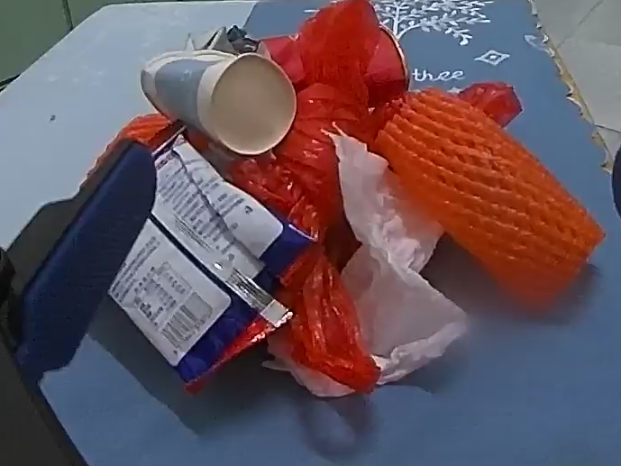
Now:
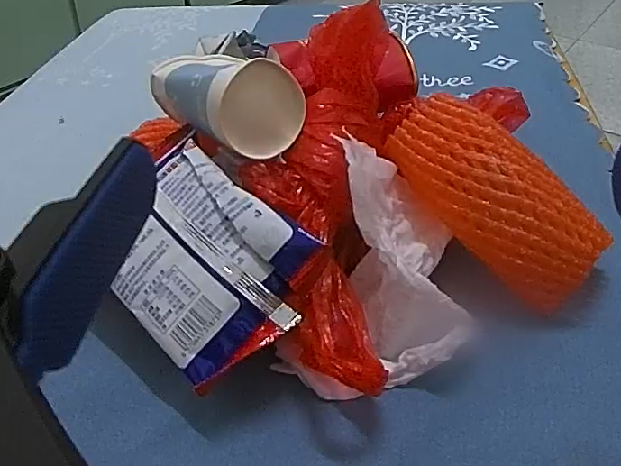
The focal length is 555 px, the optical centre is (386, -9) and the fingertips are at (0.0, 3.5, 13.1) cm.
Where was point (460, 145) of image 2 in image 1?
[451, 140]
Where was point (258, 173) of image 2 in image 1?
[249, 169]
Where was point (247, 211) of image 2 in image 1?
[238, 207]
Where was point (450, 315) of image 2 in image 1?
[442, 312]
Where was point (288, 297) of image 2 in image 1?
[280, 294]
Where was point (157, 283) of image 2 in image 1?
[147, 280]
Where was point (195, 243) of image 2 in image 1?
[186, 240]
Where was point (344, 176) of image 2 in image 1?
[335, 172]
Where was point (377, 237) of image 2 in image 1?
[368, 233]
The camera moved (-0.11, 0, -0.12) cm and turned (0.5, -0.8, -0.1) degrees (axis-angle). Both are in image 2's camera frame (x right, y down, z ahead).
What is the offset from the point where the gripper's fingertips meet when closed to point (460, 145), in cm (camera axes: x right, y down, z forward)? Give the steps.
Match in image 1: (451, 140)
Lens distortion: small
Without the rotation = (451, 140) rotated by (-0.5, 0.8, 0.1) degrees = (459, 146)
Parallax in x = 459 − 460 = -1 px, too small to triangulate
Depth ≈ 27.4 cm
Right of the camera ≈ 3.7 cm
Down from the camera ≈ 7.9 cm
From the fingertips = (right, down, depth) − fingertips = (3.7, 7.9, 27.4) − (0.0, 3.5, 13.1) = (3.7, 4.4, 14.3) cm
Would the fingertips close on that exact spot? no
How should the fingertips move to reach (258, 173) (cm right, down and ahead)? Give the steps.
Match in image 1: (249, 169)
Lens distortion: too large to triangulate
Depth ≈ 26.4 cm
Right of the camera ≈ -6.5 cm
Down from the camera ≈ 9.2 cm
From the fingertips = (right, down, depth) − fingertips = (-6.5, 9.2, 26.4) − (0.0, 3.5, 13.1) = (-6.5, 5.7, 13.3) cm
Would the fingertips close on that exact spot? no
